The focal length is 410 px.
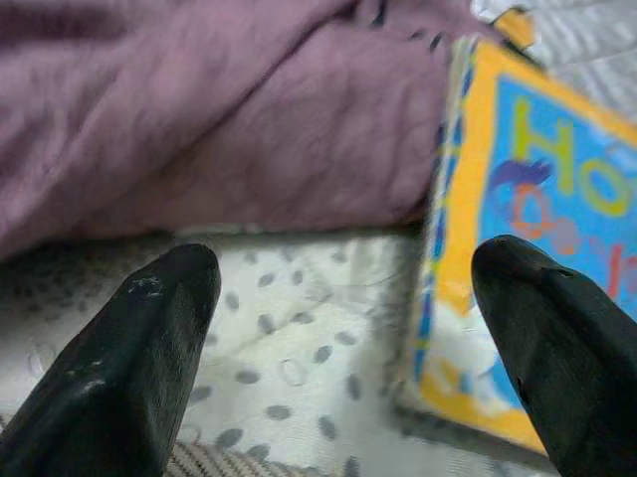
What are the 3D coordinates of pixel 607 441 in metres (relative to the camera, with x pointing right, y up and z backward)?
(0.043, -0.031, -0.060)

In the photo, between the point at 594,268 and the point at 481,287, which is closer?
the point at 481,287

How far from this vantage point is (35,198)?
0.320ft

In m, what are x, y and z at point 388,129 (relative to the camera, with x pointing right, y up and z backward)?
(0.026, 0.041, -0.154)

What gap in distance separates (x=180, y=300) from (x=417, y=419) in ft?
0.345

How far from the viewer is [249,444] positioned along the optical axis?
0.419 ft

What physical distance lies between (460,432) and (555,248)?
0.281 ft

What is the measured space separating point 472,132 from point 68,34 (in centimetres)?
15.0

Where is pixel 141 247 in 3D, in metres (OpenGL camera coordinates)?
(-0.071, -0.004, -0.160)

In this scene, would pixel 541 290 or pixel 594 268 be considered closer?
pixel 541 290

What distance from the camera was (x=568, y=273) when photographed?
7.4cm

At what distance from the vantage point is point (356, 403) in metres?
0.142

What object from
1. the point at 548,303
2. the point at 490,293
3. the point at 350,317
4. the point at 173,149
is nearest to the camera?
the point at 548,303

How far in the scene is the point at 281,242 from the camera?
0.174 meters

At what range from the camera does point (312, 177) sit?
0.486 ft

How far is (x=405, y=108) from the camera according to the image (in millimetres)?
156

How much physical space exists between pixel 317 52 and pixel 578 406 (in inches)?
4.86

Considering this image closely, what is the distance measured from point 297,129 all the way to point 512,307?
0.088m

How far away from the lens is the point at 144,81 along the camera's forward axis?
11.0 cm

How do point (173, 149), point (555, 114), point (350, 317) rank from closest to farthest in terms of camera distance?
1. point (173, 149)
2. point (350, 317)
3. point (555, 114)

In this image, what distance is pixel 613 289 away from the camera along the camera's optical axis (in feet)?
0.563

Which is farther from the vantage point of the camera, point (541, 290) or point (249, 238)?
point (249, 238)

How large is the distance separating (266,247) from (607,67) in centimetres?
39.6
